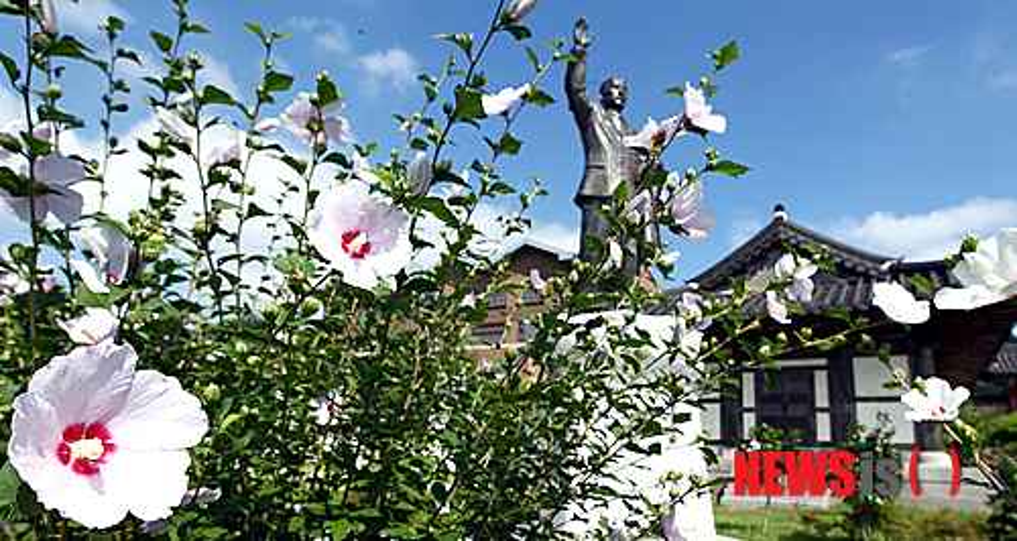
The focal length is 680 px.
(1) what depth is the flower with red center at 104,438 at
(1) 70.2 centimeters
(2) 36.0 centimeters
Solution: 2
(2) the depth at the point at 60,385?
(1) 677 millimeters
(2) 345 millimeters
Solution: 2
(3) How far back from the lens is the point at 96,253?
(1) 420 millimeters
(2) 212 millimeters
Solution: 1
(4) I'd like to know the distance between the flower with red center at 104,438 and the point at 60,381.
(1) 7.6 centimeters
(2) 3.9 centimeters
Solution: 2
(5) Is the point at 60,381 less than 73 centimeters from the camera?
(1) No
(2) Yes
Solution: 2
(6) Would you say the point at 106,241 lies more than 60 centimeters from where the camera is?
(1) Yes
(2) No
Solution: 2
